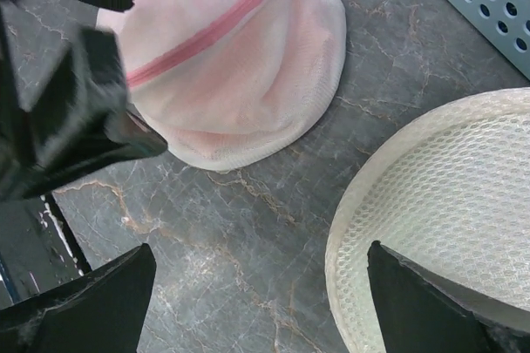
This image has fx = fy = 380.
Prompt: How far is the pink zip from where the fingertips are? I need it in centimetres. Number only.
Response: 13.3

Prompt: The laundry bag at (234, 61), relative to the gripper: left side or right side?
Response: left

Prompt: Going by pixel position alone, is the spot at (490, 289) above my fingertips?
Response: no

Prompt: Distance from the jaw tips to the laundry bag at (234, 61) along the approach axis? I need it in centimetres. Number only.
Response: 12.2

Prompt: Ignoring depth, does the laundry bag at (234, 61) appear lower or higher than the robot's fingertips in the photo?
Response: higher

